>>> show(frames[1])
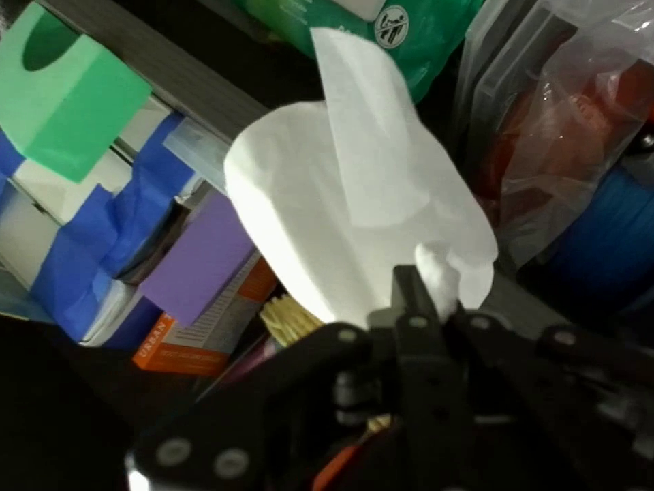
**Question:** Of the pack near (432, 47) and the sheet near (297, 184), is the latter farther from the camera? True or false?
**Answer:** False.

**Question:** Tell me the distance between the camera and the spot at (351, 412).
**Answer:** 4.8 inches.

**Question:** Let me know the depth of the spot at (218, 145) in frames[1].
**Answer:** 11.5 inches.

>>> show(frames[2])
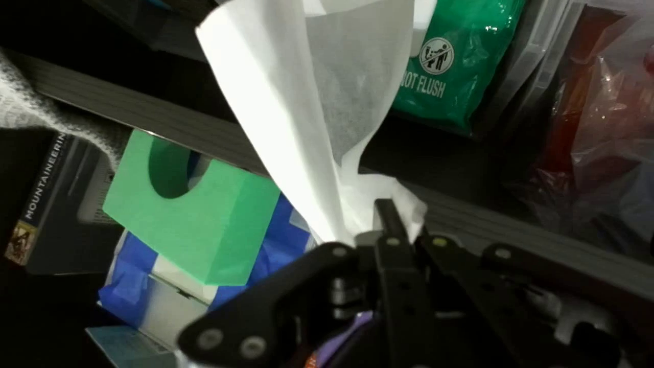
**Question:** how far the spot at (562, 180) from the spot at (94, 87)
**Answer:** 15.1 inches.

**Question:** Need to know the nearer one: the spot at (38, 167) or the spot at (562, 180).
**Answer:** The spot at (562, 180).

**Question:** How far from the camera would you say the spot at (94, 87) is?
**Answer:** 10.9 inches.

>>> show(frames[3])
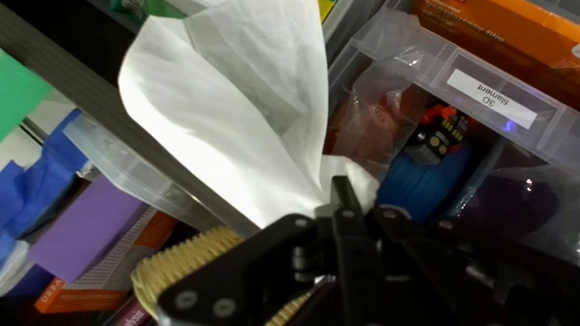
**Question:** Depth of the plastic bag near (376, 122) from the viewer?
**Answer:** 12.5 inches.

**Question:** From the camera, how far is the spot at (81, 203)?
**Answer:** 9.3 inches.

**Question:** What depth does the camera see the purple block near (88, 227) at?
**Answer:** 9.2 inches.

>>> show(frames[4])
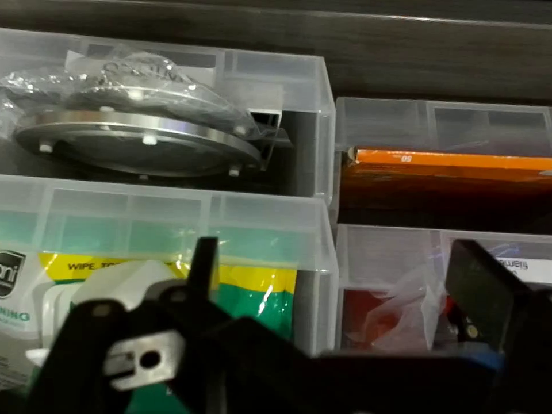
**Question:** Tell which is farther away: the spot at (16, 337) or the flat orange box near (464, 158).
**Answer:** The flat orange box near (464, 158).

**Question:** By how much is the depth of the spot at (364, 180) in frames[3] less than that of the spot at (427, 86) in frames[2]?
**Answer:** 6.6 inches.

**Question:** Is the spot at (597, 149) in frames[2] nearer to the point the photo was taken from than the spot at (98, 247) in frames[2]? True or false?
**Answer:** True.

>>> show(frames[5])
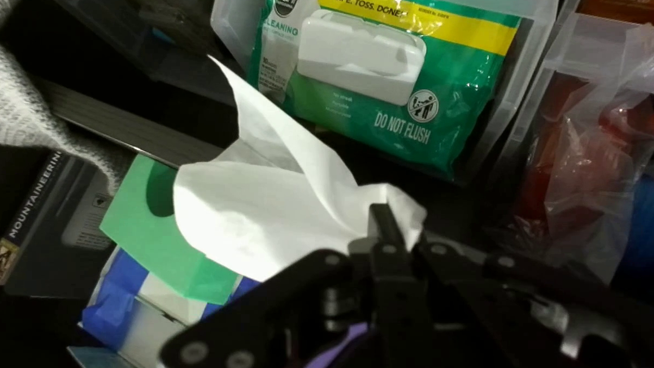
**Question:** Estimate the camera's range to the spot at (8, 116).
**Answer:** 13.4 inches.

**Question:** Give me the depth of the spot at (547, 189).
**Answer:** 13.9 inches.

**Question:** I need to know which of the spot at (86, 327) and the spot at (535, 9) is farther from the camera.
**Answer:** The spot at (86, 327).

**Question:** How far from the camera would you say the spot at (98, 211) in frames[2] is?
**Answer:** 21.2 inches.

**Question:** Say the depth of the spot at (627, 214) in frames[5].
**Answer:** 12.5 inches.

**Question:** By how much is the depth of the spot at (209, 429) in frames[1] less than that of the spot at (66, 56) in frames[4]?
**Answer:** 8.4 inches.

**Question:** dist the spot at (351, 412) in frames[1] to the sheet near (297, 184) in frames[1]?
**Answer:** 4.1 inches.

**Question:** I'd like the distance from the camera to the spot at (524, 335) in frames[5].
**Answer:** 3.3 inches.

